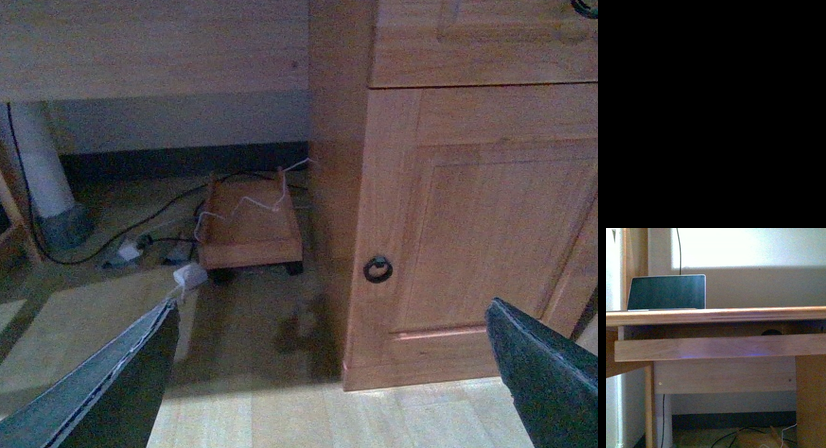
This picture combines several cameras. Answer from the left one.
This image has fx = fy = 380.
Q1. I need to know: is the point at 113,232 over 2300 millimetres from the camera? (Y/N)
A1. N

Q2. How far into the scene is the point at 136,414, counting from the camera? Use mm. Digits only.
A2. 79

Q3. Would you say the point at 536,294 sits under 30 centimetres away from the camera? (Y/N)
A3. N

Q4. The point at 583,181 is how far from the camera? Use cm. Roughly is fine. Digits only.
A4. 48

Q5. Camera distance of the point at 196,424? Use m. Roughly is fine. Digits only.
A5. 0.64

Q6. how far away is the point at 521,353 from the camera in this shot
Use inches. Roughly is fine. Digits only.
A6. 3

